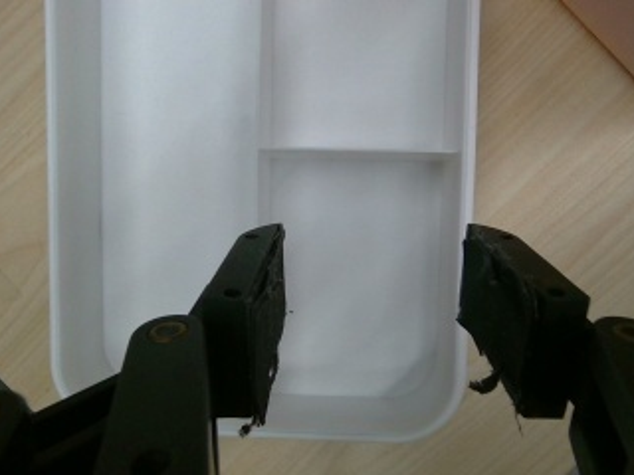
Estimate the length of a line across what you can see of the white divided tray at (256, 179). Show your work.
Real span ≈ 15.6 cm
Opposite edges: (50, 221), (466, 221)
Span in the image = 466 - 50 = 416 px
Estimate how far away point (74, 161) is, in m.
0.170
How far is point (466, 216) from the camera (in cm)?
15.5
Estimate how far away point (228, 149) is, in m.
0.184
